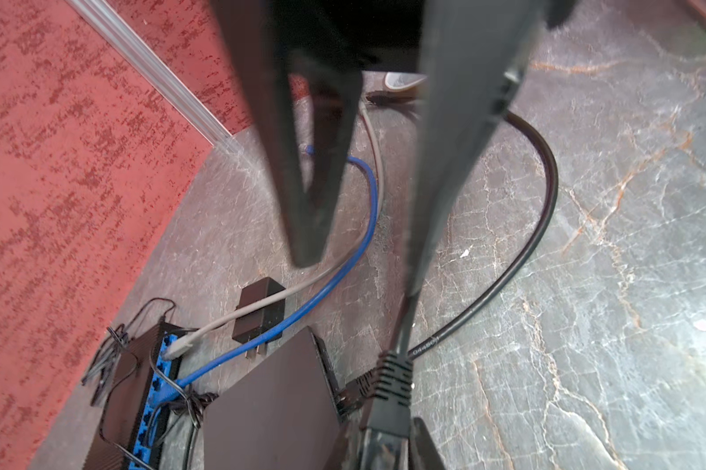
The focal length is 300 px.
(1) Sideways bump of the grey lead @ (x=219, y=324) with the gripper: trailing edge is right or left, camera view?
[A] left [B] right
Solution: B
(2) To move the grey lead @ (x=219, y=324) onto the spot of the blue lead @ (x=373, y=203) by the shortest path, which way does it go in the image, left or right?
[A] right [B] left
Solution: A
